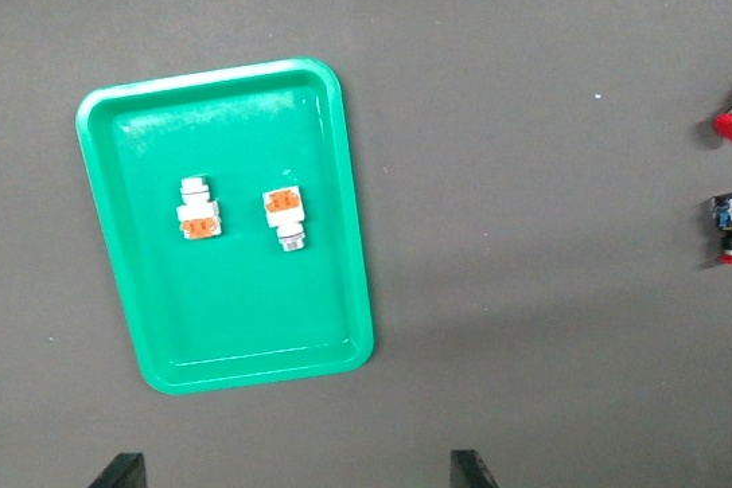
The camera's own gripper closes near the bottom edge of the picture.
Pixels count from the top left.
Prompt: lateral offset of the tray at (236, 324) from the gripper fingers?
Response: Roughly 10.2 centimeters to the left for the tray at (236, 324).

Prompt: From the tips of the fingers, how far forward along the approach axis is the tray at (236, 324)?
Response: 43.5 centimeters ahead.

